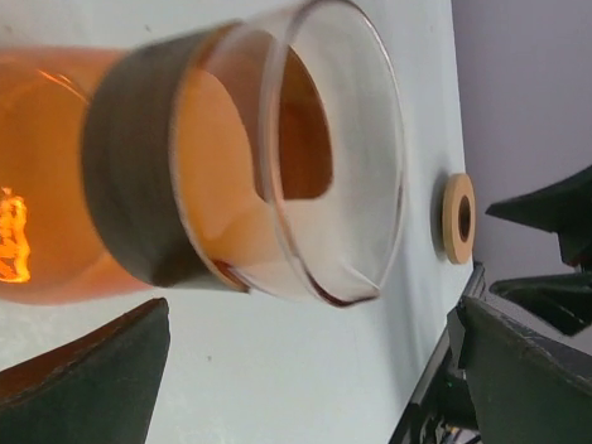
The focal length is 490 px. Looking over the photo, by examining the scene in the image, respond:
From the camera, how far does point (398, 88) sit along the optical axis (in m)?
0.508

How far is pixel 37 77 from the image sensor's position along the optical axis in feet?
0.606

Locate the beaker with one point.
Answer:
(150, 170)

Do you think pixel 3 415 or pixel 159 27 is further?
pixel 159 27

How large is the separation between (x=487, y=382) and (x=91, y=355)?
0.303 ft

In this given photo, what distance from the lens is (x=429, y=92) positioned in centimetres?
59.7

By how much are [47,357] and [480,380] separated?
0.336ft

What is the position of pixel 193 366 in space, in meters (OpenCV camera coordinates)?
(-0.053, 0.075, 0.254)

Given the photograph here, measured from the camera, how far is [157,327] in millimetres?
138

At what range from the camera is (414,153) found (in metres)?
0.551

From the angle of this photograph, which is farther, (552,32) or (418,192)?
(552,32)

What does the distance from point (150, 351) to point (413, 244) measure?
1.483 ft

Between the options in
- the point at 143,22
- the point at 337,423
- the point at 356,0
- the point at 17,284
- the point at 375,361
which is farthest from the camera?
the point at 375,361

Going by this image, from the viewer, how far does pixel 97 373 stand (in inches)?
3.96

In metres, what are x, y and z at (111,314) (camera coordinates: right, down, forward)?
(-0.079, 0.040, 0.213)

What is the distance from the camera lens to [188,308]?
25.2cm

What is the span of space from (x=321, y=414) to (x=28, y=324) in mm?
245

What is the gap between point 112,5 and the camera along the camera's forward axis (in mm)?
218
